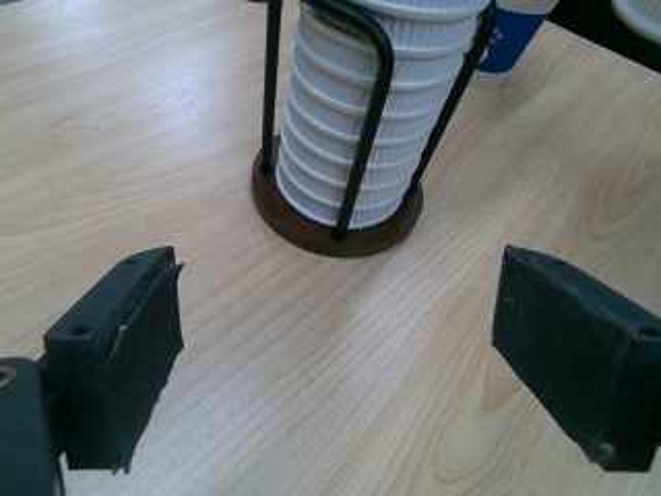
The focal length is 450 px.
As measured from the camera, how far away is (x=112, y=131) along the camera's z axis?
11.01 inches

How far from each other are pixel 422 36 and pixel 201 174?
0.156m

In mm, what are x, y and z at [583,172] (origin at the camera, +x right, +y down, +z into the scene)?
(188, -57, 353)

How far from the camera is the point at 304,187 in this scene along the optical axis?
0.788ft

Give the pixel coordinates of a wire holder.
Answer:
(341,242)

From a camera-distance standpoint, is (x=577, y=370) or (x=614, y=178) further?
(x=614, y=178)

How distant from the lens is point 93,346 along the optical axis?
0.199 ft

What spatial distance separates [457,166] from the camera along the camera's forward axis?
12.90 inches

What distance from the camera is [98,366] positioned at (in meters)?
0.061

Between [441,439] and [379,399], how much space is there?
0.101ft

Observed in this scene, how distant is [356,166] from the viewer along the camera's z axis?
0.680 feet

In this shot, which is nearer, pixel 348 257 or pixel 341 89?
pixel 341 89

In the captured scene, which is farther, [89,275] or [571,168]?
[571,168]

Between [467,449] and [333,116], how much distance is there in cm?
15.8

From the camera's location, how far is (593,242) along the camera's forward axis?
1.000 ft

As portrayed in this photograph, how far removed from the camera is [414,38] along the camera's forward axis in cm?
17.0

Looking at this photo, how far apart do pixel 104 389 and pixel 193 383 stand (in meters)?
0.139

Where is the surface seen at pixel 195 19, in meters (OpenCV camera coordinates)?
(-0.121, -0.204, 0.387)
